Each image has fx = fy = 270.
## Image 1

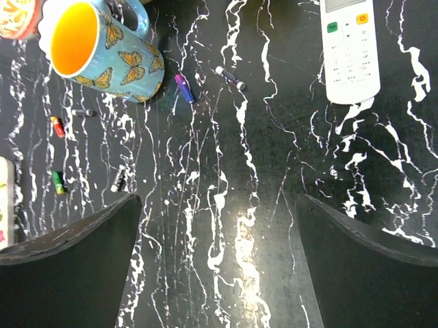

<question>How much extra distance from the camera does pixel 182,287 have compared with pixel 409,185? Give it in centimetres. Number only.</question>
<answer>10.0</answer>
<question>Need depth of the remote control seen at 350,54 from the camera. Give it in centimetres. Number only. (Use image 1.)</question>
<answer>25.2</answer>
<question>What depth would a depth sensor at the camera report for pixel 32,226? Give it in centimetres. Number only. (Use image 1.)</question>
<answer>49.5</answer>
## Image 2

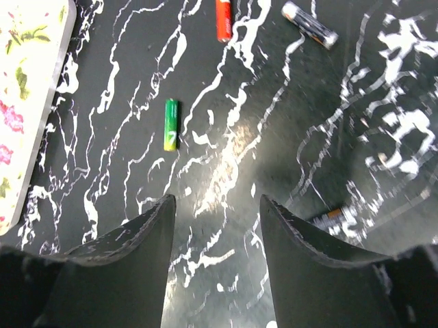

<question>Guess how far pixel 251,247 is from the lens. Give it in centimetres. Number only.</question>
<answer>22.2</answer>
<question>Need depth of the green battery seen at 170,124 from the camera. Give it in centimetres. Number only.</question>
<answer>22.6</answer>
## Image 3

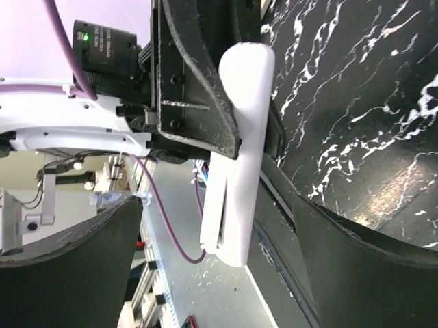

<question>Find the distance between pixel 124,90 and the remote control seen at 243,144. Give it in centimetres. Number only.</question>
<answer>16.2</answer>
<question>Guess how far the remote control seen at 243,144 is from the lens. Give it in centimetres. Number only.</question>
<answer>14.7</answer>
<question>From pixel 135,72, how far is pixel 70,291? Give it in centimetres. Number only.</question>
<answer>21.2</answer>
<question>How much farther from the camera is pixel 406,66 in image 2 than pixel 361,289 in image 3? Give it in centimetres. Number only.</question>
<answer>9.2</answer>
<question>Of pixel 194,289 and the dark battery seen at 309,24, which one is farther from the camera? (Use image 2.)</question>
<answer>pixel 194,289</answer>
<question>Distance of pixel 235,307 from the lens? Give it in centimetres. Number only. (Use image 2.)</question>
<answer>23.4</answer>
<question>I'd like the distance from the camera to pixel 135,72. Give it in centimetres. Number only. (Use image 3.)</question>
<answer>24.5</answer>
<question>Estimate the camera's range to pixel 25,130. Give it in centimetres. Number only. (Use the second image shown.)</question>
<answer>29.9</answer>
